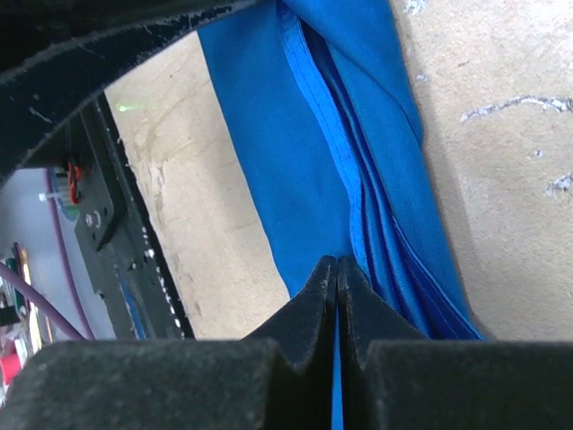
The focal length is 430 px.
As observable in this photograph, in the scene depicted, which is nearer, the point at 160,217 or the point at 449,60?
the point at 449,60

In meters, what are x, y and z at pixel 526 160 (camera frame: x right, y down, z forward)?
(0.065, -0.015, 0.109)

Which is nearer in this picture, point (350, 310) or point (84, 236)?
point (350, 310)

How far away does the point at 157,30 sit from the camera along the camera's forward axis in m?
0.13

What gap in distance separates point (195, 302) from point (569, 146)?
225 mm

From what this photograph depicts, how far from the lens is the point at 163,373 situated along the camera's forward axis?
3.4cm

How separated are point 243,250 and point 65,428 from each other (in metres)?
0.19

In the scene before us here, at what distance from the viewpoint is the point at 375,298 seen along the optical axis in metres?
0.10

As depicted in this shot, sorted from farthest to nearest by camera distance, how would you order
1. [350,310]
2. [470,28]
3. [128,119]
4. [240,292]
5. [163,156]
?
[128,119]
[163,156]
[240,292]
[470,28]
[350,310]

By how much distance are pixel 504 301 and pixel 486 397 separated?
103 millimetres

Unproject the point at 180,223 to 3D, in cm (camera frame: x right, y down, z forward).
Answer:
(-6.4, 0.6, 27.3)

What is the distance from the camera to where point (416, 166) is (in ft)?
0.42

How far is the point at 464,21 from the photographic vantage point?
0.12m

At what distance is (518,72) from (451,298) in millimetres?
67

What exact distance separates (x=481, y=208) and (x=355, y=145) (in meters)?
0.04

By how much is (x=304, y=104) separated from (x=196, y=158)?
4.27 inches

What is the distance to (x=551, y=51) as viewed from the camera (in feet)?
0.33

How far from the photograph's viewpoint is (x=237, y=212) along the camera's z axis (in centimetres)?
22.2

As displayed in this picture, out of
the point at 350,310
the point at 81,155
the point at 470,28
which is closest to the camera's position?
the point at 350,310

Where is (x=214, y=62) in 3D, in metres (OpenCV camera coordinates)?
(-0.029, -0.064, 0.186)

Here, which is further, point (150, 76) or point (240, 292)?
point (150, 76)

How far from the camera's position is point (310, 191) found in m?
0.16

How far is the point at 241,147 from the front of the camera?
181mm
